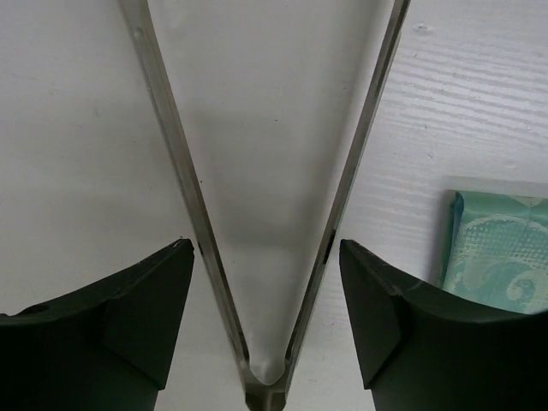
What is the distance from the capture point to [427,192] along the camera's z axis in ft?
0.514

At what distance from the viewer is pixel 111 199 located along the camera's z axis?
174 millimetres

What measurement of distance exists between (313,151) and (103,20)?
115 millimetres

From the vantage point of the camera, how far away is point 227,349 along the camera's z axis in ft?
0.616

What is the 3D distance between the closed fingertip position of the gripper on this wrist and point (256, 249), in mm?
23

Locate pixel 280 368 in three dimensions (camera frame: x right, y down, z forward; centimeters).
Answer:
(0.2, 8.9, 18.7)

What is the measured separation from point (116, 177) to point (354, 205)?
121 millimetres

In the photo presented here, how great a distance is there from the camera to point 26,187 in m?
0.178

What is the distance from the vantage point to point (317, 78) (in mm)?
150

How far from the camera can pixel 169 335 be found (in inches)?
4.81

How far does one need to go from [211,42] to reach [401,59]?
85mm

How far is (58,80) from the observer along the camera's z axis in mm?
163

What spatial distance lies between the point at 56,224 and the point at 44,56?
0.279ft

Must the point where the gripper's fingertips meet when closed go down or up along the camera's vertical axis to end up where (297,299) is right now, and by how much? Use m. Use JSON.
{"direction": "down", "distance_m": 0.031}

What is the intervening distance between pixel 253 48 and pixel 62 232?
0.460 ft

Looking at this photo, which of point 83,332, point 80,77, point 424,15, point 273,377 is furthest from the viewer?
point 273,377

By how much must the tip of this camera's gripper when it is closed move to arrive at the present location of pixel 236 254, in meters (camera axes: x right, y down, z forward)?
(-0.015, 0.007, 0.025)

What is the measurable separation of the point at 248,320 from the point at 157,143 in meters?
0.104

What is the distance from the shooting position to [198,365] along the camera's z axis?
0.192m

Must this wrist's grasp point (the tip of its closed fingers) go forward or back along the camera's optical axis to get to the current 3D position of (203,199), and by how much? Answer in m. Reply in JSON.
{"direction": "forward", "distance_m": 0.019}

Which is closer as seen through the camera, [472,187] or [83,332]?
[83,332]

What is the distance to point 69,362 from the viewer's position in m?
0.065

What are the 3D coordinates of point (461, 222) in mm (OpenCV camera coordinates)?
(82, 5, 148)

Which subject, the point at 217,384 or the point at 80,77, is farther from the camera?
the point at 217,384

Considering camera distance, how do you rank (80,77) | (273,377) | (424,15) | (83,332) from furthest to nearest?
(273,377) > (80,77) > (424,15) > (83,332)

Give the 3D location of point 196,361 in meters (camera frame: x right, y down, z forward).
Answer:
(-0.046, 0.087, 0.192)
